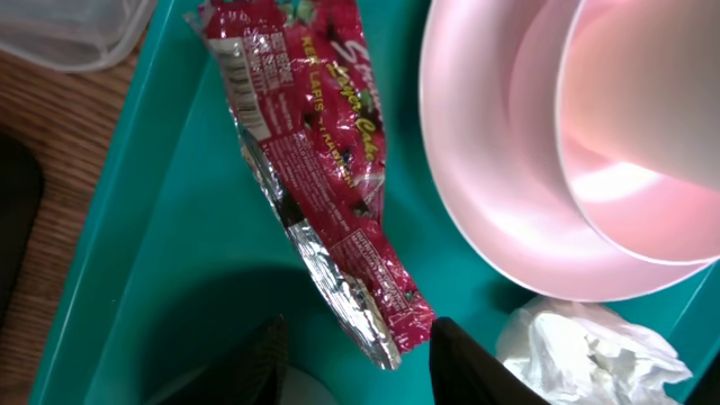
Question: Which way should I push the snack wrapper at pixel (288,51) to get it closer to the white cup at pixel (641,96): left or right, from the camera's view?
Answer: right

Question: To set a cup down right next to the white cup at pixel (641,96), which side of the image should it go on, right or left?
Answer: right

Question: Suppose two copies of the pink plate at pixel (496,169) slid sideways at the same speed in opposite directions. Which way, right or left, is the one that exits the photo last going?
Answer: left

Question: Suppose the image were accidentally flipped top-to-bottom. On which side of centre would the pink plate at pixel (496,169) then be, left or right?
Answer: right

